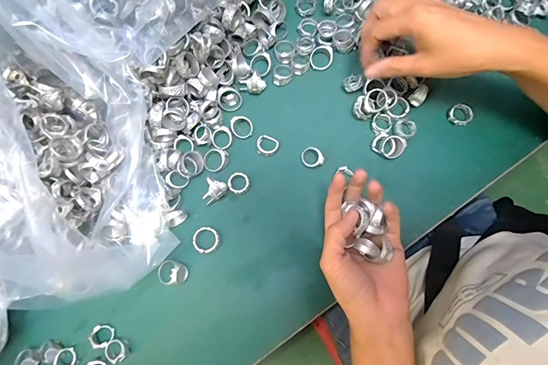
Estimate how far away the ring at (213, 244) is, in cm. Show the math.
Endpoints: (192, 240), (220, 240)
Physical span: about 3.0 cm
Span in the image = 220 - 192 = 28 px
Focal length: about 330 px
Depth = focal length * physical span / span in the image = 330 * 3.0 / 28 = 35.4 cm
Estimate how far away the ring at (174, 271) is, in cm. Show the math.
Endpoints: (157, 272), (188, 272)
Physical span: about 3.2 cm
Span in the image = 188 - 157 = 31 px
Depth = focal length * physical span / span in the image = 330 * 3.2 / 31 = 34.1 cm
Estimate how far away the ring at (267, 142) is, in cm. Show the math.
Endpoints: (256, 145), (279, 145)
Physical span: about 2.6 cm
Span in the image = 279 - 256 = 23 px
Depth = focal length * physical span / span in the image = 330 * 2.6 / 23 = 37.3 cm
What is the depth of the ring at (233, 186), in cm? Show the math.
Endpoints: (227, 183), (250, 183)
Physical span: about 2.5 cm
Span in the image = 250 - 227 = 23 px
Depth = focal length * physical span / span in the image = 330 * 2.5 / 23 = 35.9 cm
